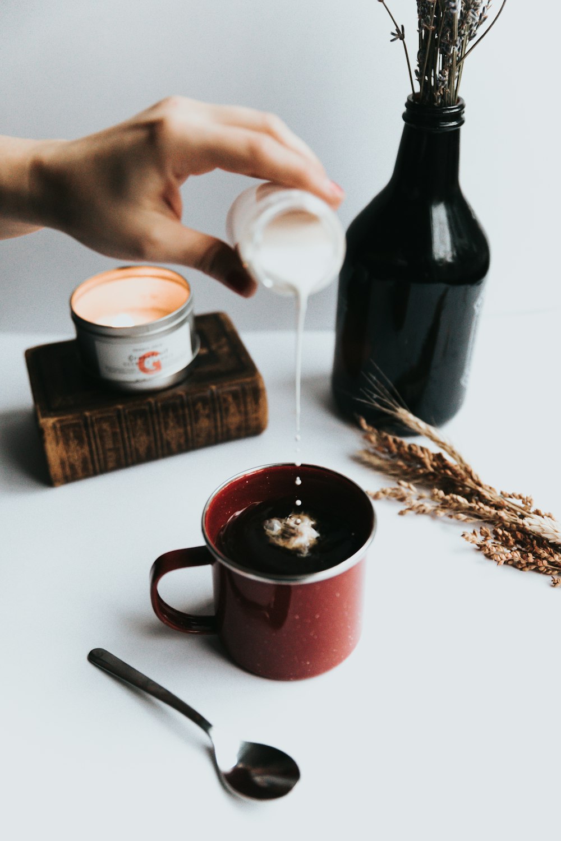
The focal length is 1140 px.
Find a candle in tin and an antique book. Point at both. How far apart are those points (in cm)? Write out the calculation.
Candle in tin: at (136, 326), depth ≈ 72.2 cm
Antique book: at (145, 415), depth ≈ 74.6 cm
Gap across the image ≈ 5.7 cm
Depth gap = 74.6 − 72.2 = 2.4 cm
Total distance = √(gap across the image² + depth gap²) = √(5.7² + 2.4²) = 6.2 cm
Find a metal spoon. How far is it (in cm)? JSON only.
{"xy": [227, 749], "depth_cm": 58.4}
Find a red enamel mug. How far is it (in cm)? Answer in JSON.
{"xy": [277, 600], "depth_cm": 57.7}
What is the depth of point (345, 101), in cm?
81.2
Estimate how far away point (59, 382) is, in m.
0.762
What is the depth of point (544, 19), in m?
0.794
